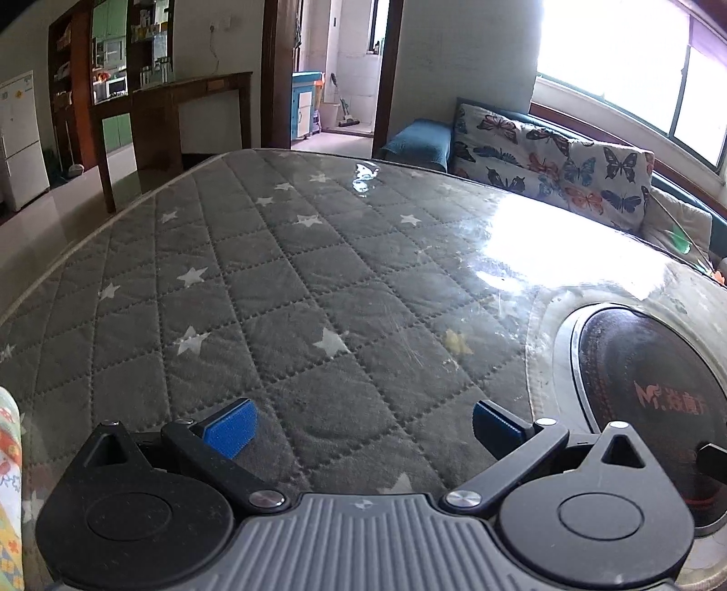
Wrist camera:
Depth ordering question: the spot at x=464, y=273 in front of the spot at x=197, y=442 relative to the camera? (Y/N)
N
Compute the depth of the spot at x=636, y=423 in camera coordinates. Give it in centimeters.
16.3 cm
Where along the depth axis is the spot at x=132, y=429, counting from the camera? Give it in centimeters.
13.0 cm
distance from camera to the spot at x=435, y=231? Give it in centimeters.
30.4 cm
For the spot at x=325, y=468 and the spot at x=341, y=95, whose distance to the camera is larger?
the spot at x=341, y=95
